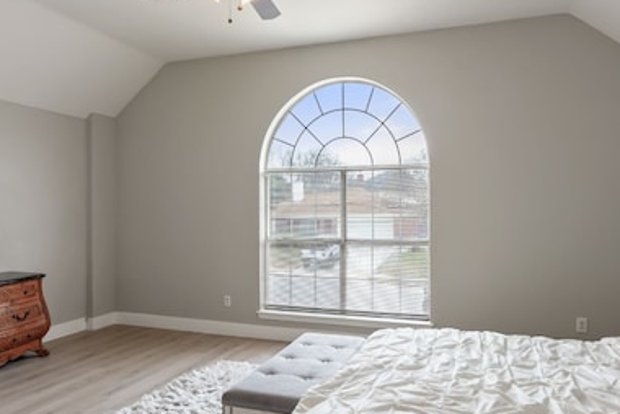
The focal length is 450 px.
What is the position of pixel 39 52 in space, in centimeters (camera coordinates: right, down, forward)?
(-237, -136, 430)

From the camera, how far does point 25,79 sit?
4.47 m

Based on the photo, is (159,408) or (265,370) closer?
(265,370)

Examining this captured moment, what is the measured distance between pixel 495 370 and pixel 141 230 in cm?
432

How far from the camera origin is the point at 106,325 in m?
5.36

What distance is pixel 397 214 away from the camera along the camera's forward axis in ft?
14.3

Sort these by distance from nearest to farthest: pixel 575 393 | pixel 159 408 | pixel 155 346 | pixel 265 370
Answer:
pixel 575 393 → pixel 265 370 → pixel 159 408 → pixel 155 346

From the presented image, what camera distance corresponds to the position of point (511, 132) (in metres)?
3.84

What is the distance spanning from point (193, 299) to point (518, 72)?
3.96m

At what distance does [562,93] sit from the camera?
3683 mm

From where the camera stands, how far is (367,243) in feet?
14.7

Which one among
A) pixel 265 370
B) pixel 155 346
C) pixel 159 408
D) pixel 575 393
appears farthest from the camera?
pixel 155 346

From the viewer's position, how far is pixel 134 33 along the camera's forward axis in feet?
14.6

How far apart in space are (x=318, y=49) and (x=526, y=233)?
263 centimetres

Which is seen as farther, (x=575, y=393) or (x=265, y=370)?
(x=265, y=370)

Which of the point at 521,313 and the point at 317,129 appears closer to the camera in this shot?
the point at 521,313

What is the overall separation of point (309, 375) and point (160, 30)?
11.4ft

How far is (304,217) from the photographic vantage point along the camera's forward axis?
4.76 m

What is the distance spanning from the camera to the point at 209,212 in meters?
5.01

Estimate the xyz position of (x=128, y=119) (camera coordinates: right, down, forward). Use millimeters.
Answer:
(-2074, -999, 5486)

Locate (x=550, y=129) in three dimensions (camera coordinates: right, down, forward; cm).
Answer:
(206, -66, 371)

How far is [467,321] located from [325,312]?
1.43 m

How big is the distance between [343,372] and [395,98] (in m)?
2.94
